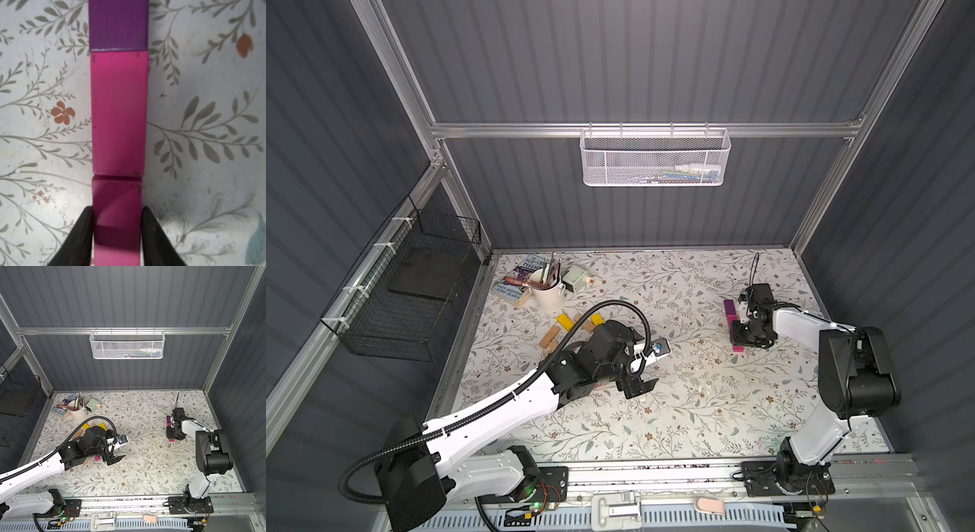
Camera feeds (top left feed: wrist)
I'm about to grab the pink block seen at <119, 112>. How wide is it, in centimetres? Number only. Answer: 2.8
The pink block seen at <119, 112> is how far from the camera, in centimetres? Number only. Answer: 7.7
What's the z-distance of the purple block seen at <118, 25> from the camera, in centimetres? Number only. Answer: 7.0
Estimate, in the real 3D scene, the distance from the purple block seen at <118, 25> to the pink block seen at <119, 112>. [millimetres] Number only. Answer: 38
